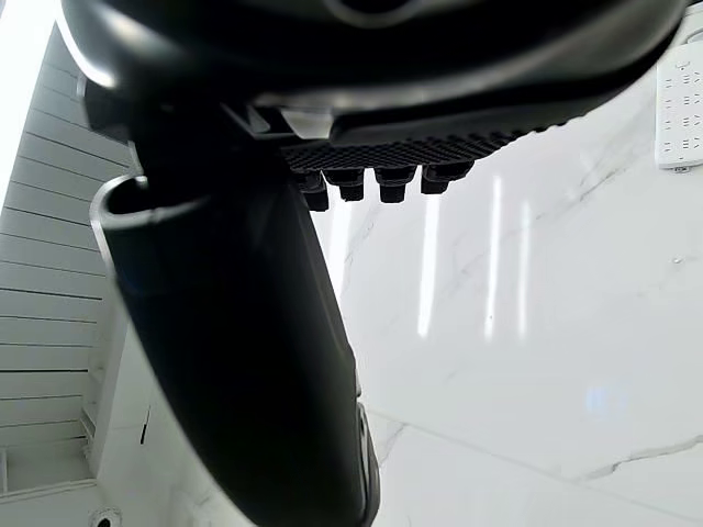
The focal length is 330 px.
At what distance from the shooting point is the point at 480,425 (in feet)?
2.359

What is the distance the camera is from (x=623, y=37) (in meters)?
0.042

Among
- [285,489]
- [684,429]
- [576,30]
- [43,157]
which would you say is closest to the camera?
[576,30]

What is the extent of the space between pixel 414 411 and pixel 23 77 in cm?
154.4

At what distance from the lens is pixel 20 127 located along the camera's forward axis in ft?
3.410

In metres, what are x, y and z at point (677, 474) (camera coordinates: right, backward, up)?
(0.514, -0.514, -0.331)

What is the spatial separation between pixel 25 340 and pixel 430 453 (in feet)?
4.980

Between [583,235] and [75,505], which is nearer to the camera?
[583,235]

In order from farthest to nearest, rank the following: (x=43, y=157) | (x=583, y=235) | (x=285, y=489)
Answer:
1. (x=43, y=157)
2. (x=583, y=235)
3. (x=285, y=489)

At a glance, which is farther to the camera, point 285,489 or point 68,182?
point 68,182

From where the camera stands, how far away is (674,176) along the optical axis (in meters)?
0.580

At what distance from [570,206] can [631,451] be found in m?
0.458

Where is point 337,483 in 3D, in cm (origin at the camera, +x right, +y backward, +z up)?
(-0.4, -7.3, -4.7)

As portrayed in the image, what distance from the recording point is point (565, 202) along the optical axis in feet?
2.258

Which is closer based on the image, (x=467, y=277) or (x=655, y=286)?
(x=655, y=286)

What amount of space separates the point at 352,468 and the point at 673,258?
0.733 meters

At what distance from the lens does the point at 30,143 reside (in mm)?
1087

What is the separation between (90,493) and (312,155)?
6.644ft

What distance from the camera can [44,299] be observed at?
4.080ft

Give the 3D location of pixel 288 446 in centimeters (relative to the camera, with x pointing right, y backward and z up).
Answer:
(-1.3, -6.3, -3.4)

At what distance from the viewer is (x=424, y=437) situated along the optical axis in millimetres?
799

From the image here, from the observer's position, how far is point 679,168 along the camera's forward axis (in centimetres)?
57.8

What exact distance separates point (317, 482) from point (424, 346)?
80.8 cm
